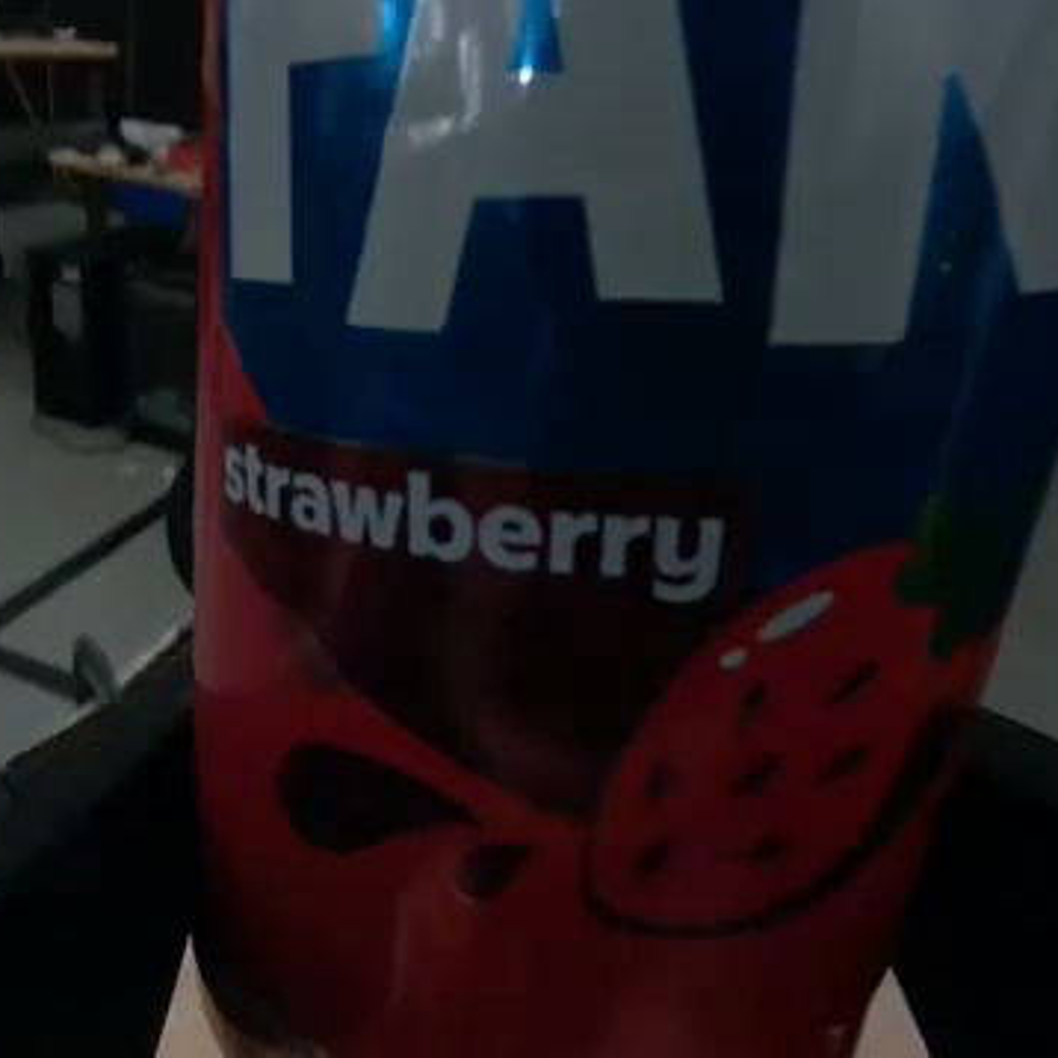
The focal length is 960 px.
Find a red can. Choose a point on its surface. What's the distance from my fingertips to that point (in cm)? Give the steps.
Where the fingertips would meet: pixel (526, 701), depth: about 11.0 cm
Red can: pixel (663, 255), depth: about 5.8 cm
Forward = object depth - fingertip depth = 5.8 - 11.0 = -5.2 cm
Right of the fingertips: about 0.4 cm
Down from the fingertips: about -3.6 cm
Total distance = sqrt(forward^2 + right^2 + down^2) = sqrt((-5.2)^2 + 0.4^2 + (-3.6)^2) = 6.3 cm
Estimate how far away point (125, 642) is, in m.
2.04
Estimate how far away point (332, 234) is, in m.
0.06
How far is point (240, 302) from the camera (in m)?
0.07
